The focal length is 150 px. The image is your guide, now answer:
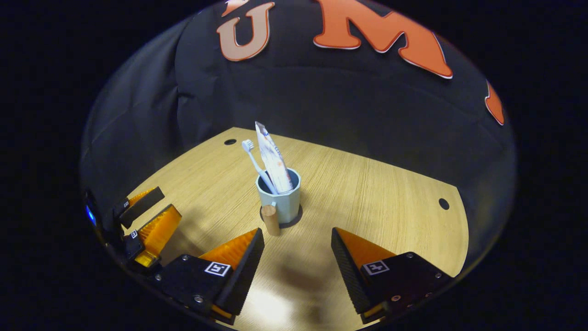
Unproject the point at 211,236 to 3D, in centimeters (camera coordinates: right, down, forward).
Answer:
(-15.6, 14.3, 21.5)

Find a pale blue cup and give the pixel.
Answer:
(280, 200)

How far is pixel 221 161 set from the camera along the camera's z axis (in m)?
0.41

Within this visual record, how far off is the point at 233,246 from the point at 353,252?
0.318ft

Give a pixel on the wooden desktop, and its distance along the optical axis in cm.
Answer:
[376,192], 32.5 cm

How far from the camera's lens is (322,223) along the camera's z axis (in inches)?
10.18

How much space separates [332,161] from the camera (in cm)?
44.1

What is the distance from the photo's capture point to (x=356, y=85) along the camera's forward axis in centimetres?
28.6

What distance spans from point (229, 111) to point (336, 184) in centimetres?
55.5

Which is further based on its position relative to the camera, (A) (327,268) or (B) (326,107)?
(B) (326,107)

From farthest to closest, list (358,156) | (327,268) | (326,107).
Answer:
(358,156)
(326,107)
(327,268)

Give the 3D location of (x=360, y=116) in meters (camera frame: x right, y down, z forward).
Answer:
(0.182, -0.164, 0.353)

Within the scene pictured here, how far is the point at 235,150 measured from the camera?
0.46m

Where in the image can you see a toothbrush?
(255, 164)

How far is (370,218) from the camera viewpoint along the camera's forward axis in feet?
0.86

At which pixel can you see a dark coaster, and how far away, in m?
(294, 222), 0.262 m

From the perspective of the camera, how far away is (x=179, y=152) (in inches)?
26.40

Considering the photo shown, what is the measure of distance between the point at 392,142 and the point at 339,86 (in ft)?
0.77

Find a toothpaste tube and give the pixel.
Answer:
(271, 156)

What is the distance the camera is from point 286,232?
0.793 feet

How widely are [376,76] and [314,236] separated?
41.3cm

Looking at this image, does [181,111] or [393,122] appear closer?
[393,122]
